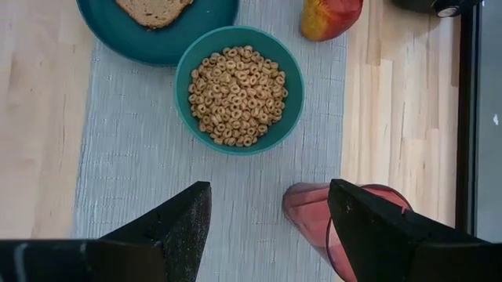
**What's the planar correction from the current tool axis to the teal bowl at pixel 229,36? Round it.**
3 cm to the left, 7 cm up.

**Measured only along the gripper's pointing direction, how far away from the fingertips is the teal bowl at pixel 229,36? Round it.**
23 cm.

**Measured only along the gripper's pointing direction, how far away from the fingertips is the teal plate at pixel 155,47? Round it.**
26 cm.

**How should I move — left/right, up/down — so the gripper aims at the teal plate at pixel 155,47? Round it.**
13 cm to the left, 6 cm up.

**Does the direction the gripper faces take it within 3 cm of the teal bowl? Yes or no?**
No.

